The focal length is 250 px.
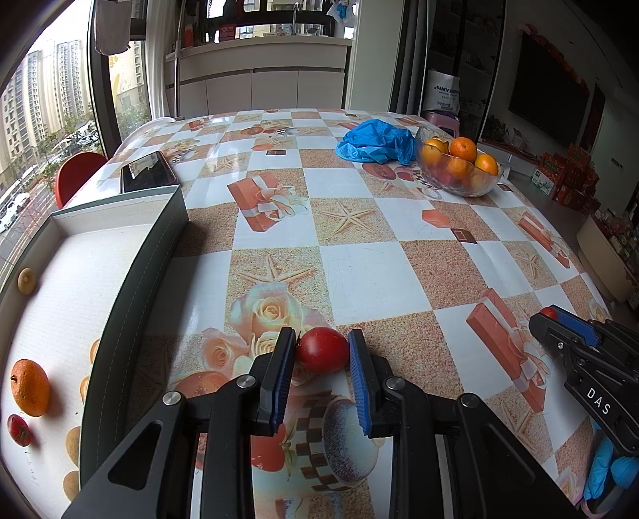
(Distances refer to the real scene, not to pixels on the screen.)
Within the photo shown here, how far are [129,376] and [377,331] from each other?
0.147 meters

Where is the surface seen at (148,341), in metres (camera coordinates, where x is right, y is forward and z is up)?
(-0.105, 0.117, -0.041)

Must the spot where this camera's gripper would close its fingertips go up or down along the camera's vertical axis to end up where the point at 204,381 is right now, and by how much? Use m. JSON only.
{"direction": "down", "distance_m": 0.021}

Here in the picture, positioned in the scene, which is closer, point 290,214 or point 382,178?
point 290,214

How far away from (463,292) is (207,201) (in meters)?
0.237

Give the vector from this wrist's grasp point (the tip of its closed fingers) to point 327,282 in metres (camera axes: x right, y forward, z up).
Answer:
(0.003, 0.028, 0.029)

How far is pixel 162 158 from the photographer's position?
0.908 ft

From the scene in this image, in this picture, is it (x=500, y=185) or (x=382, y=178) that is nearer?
(x=382, y=178)

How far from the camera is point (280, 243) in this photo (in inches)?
7.06

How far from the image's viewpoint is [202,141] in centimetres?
34.2

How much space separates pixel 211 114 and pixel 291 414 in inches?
66.82

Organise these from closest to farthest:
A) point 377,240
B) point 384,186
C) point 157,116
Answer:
point 377,240 → point 384,186 → point 157,116

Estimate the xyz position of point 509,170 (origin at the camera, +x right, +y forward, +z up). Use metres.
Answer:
(1.857, 1.774, 1.023)

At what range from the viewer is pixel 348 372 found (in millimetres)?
120

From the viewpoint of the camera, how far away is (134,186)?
22.4 cm

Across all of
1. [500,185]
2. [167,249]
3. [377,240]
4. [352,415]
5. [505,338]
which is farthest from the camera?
[500,185]

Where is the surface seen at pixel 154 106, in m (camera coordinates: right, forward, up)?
(-1.064, 1.021, 1.056)

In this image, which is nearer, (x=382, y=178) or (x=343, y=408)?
(x=343, y=408)

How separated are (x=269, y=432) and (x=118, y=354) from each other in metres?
0.095

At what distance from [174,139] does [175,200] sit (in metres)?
0.336

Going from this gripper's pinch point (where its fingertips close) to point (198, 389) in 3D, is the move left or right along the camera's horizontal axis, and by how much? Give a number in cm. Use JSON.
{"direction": "left", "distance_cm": 6.3}

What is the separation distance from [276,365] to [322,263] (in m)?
0.094

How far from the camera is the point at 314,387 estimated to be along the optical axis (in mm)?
114

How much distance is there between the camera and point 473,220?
22.9cm

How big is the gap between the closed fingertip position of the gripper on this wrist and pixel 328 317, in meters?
0.015

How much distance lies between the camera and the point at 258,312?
5.50 inches

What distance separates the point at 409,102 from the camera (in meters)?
1.217
